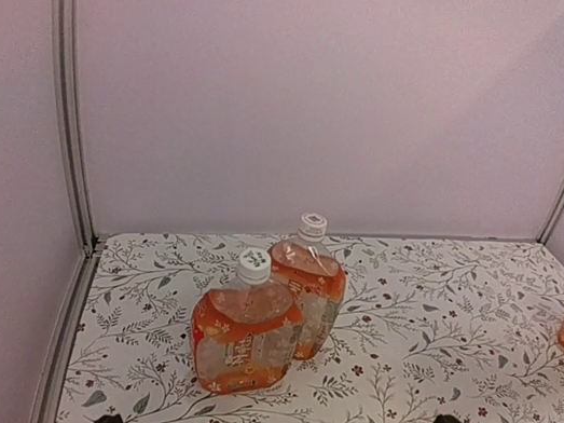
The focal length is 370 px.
Can the hand, opened 0.01 m, get around the white cap at (x=253, y=269)? Answer in JSON. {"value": false}
Between the white cap at (x=253, y=269) and the bottle at (x=247, y=321), what's the distance, in m? Roughly is fine. Answer in JSON. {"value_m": 0.06}
